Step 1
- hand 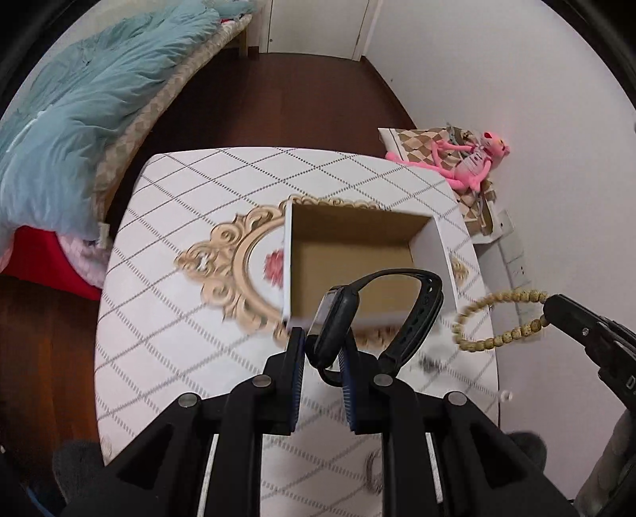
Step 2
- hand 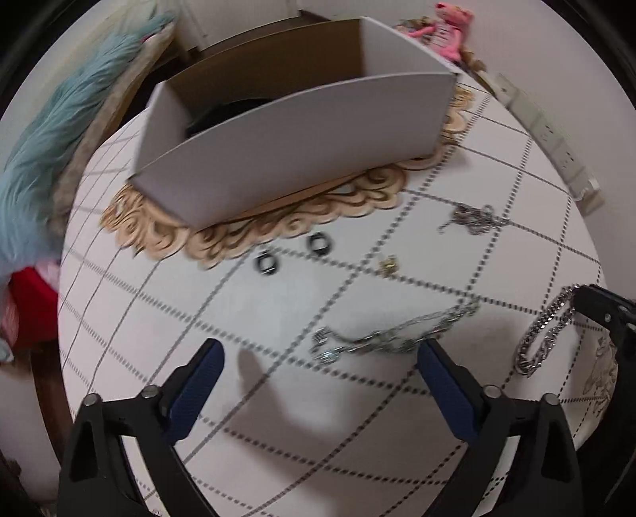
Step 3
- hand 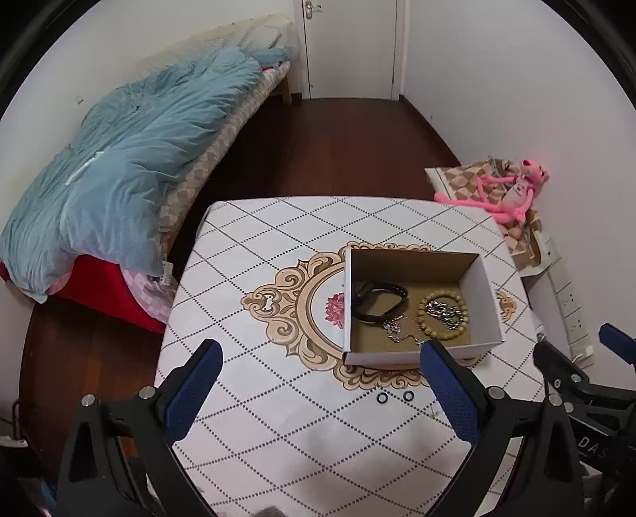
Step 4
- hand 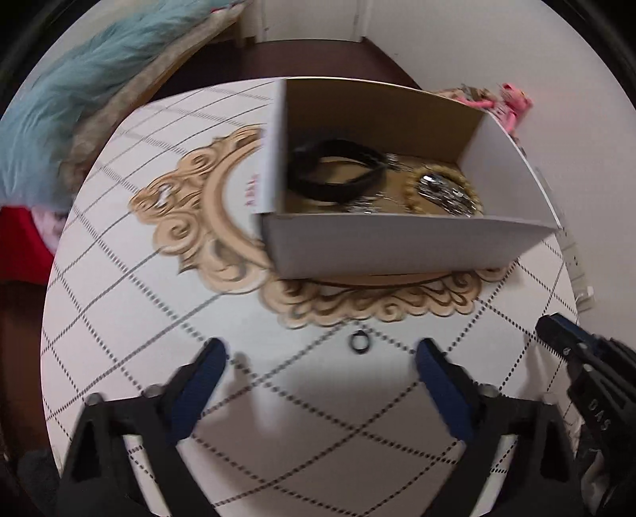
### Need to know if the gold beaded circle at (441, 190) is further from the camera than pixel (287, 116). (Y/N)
Y

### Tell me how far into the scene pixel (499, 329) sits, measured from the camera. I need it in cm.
14.4 centimetres

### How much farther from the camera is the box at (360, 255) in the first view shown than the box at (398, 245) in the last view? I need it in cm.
19.9 centimetres

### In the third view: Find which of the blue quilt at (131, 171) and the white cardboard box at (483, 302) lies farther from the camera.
The blue quilt

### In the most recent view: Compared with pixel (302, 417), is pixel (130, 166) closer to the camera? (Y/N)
N

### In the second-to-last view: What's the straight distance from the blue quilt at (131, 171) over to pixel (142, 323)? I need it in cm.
40.2 centimetres

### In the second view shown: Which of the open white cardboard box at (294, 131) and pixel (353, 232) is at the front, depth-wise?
The open white cardboard box at (294, 131)

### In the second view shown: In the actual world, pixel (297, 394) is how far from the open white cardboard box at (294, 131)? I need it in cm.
13.4 centimetres

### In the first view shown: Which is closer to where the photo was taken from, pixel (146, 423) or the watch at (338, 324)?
The watch at (338, 324)

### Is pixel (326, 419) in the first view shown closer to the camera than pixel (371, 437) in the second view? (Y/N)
N

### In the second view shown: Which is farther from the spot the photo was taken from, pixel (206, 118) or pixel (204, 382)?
Pixel (206, 118)

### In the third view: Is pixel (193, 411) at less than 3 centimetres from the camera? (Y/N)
N

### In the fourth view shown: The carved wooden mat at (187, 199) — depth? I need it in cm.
16.9 centimetres

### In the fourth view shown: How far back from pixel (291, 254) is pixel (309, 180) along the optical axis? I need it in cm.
3.6 centimetres

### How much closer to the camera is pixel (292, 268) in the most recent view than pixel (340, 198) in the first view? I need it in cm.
21.5 centimetres

